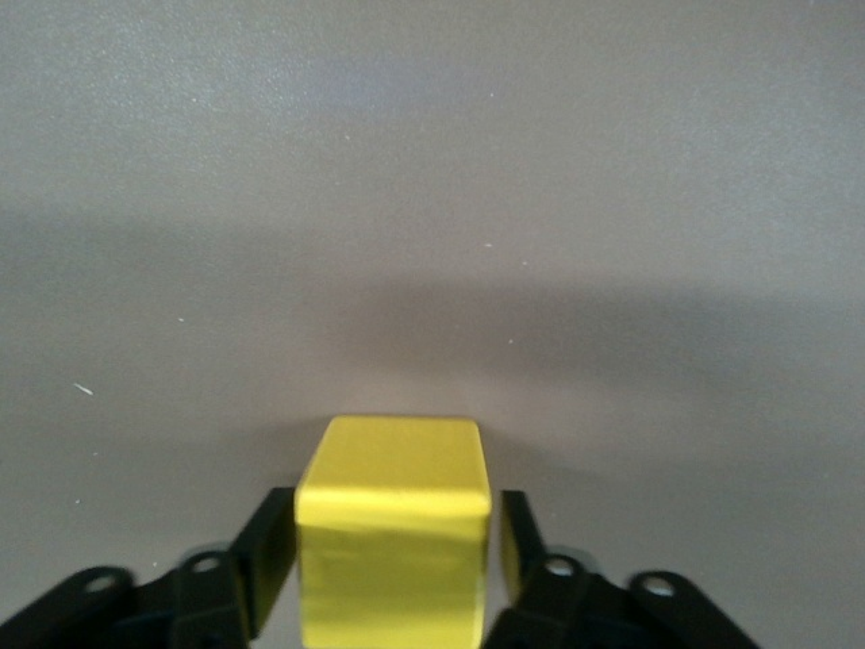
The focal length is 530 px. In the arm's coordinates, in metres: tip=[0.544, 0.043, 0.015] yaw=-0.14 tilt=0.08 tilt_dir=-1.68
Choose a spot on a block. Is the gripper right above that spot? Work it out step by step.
Block: at (393, 542)
Going straight down, the gripper lands at: (401, 517)
Error right in the picture ≈ 0.000 m
Error up in the picture ≈ 0.011 m, ignoring height (the point only appears below the landing spot because of the viewpoint)
Picture right, in the arm's axes = (cos(yaw), sin(yaw)) = (cos(-0.14), sin(-0.14)) = (0.990, -0.140)
Picture up, in the arm's axes = (-sin(yaw), cos(yaw)) = (0.140, 0.990)
Move = error right * picture right + error up * picture up = 0.000 * (0.990, -0.140) + 0.011 * (0.140, 0.990) = (0.002, 0.011) m
Target = tip + move = (0.544, 0.043) + (0.002, 0.011) = (0.546, 0.054) m
Length of the move = sqrt(0.002^2 + 0.011^2) = 0.011 m
Lined up (within 0.02 m)? 0.011 < 0.02, so yes
